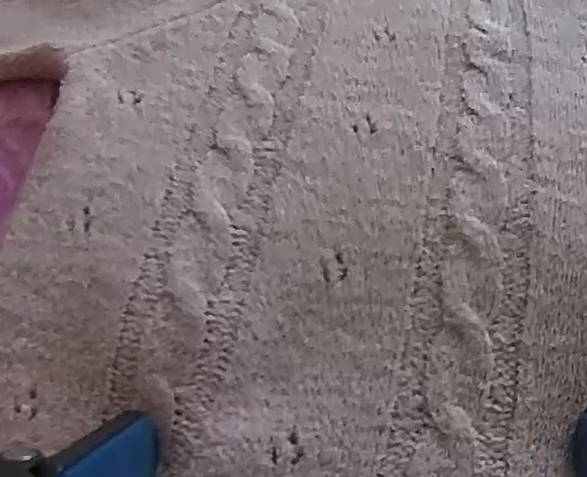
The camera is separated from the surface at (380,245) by 16.9 centimetres.
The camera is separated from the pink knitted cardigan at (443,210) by 17.3 centimetres.
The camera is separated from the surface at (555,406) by 13.9 centimetres.
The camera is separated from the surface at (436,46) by 21.9 centimetres.
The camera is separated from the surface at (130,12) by 24.4 centimetres.
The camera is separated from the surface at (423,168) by 18.3 centimetres.
